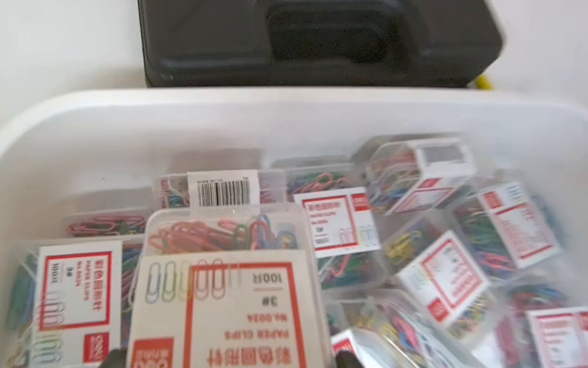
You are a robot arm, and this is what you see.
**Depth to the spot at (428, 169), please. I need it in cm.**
About 21.7 centimetres.

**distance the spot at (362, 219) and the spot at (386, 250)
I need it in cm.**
About 2.3 centimetres.

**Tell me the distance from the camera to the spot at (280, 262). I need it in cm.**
About 9.0 centimetres.

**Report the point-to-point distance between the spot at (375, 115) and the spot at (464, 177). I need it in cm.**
About 6.4 centimetres.

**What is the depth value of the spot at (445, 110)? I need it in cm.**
About 22.0 centimetres.

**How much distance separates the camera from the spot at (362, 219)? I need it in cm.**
About 22.2 centimetres.

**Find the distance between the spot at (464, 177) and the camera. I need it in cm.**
About 22.9 centimetres.

